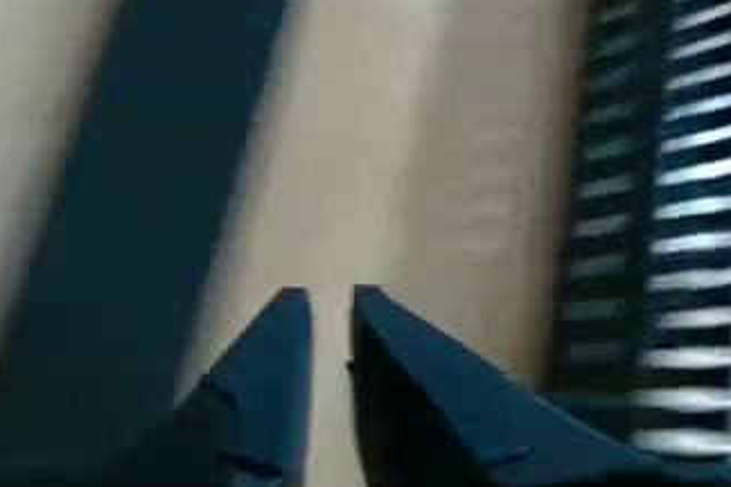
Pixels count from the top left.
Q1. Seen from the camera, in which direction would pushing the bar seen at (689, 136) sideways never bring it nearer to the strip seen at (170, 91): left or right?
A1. Right

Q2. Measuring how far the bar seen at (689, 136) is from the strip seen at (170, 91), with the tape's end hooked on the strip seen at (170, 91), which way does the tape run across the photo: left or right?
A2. Right

